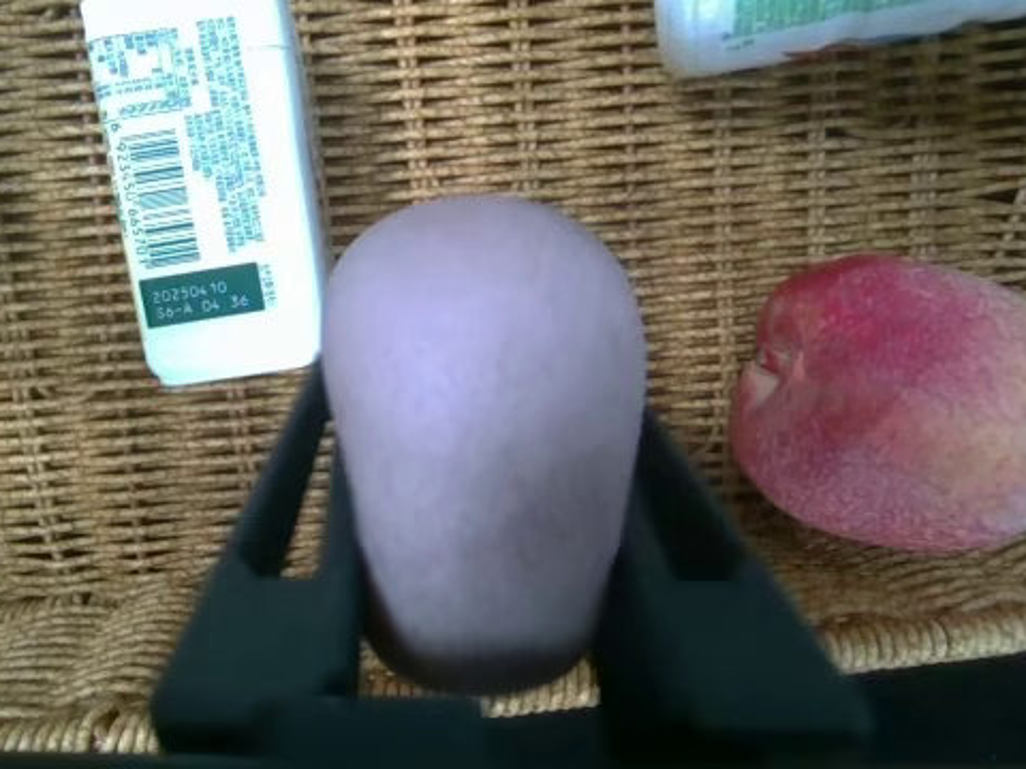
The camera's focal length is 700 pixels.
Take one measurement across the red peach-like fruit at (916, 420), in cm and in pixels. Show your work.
Actual span ≈ 6.3 cm
Opposite edges: (881, 546), (959, 273)
Span in the image = √((959 - 881)² + (546 - 273)²) = 284 px
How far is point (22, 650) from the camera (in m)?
0.170
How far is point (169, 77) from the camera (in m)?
0.140
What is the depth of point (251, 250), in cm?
14.6
